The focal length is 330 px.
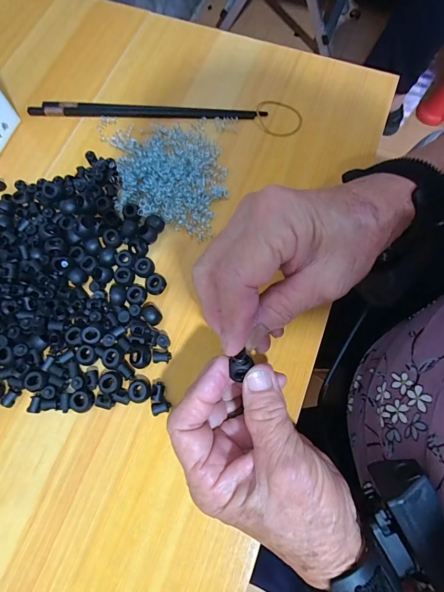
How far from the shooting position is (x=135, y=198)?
300 millimetres

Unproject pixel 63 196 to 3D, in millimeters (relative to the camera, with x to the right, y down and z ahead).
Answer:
(-148, -93, 303)

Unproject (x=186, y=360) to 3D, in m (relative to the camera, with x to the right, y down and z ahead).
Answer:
(-0.029, 0.053, 0.270)

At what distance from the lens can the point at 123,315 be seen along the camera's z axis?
268mm

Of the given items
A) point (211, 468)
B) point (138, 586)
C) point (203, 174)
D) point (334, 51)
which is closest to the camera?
point (211, 468)

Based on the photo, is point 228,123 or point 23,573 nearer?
point 23,573

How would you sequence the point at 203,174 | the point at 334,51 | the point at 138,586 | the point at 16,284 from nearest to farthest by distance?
the point at 138,586, the point at 16,284, the point at 203,174, the point at 334,51

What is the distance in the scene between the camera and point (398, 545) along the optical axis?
7.67 inches

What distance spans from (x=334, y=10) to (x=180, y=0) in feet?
1.72

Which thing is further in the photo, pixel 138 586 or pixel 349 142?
pixel 349 142

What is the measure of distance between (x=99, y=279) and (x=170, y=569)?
218 millimetres

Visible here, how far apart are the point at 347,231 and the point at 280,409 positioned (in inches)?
4.17

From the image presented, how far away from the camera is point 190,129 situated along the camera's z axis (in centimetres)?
33.5

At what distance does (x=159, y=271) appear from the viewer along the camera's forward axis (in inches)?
11.60

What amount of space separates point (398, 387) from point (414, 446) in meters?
0.05

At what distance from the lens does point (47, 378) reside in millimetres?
257

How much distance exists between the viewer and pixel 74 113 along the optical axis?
34.2 cm

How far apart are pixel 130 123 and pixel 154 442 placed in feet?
1.01

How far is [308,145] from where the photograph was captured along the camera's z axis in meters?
0.34

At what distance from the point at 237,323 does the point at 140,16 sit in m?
0.42

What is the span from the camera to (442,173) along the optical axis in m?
0.21

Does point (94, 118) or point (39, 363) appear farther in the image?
point (94, 118)

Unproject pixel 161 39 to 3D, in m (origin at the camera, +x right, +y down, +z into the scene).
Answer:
(-0.072, -0.300, 0.376)
